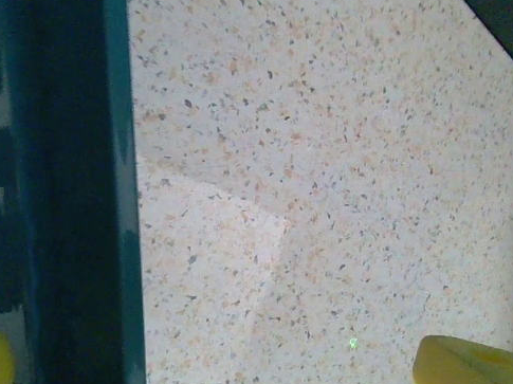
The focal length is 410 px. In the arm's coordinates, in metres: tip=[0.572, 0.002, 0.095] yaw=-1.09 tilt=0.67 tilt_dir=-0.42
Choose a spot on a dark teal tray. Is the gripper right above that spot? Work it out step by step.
Dark teal tray: pixel (69, 215)
Where the gripper would land: (108, 279)
Gap right in the image: about -0.021 m
Gap up in the image: about 0.029 m
Image right, in the arm's axes = (cos(yaw), sin(yaw)) = (cos(-1.09), sin(-1.09)) = (0.462, -0.887)
Image up, in the arm's axes = (-sin(yaw), cos(yaw)) = (0.887, 0.462)
Move = gap right * image right + gap up * image up = -0.021 * (0.462, -0.887) + 0.029 * (0.887, 0.462) = (0.016, 0.032) m
New position = tip + move = (0.572, 0.002) + (0.016, 0.032) = (0.588, 0.034) m
Distance to move = sqrt(0.016^2 + 0.032^2) = 0.036 m
Lined up (within 0.02 m)? 0.036 >= 0.02, so no
